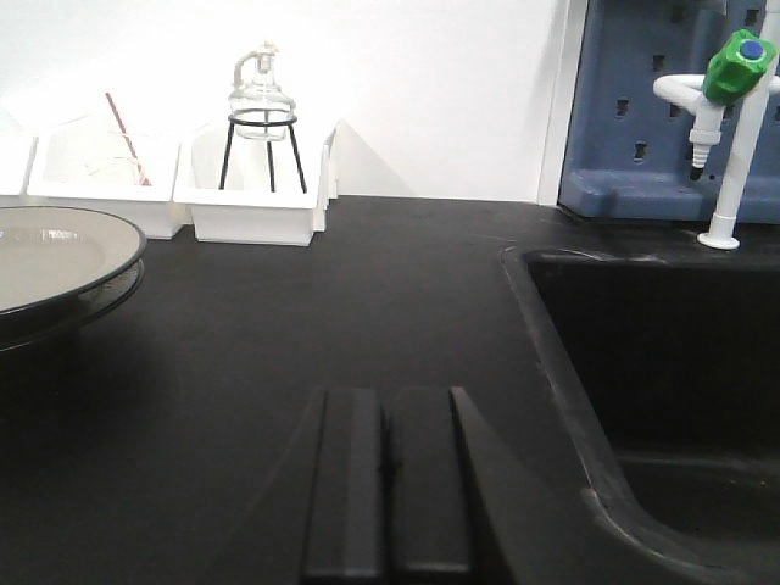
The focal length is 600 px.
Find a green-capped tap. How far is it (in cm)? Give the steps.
Location: (735, 70)
Edges: (718, 52), (755, 84)
Size in pixels = √((755 - 718)² + (84 - 52)²) = 49 px
Actual size ≈ 3.8 cm
Distance = focal length · actual size / size in pixels = 600 · 3.8 / 49 = 46.5 cm
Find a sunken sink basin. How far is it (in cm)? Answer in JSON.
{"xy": [659, 352], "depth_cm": 71.3}
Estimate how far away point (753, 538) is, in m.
0.66
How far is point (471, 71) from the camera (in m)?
0.80
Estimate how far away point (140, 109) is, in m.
0.83
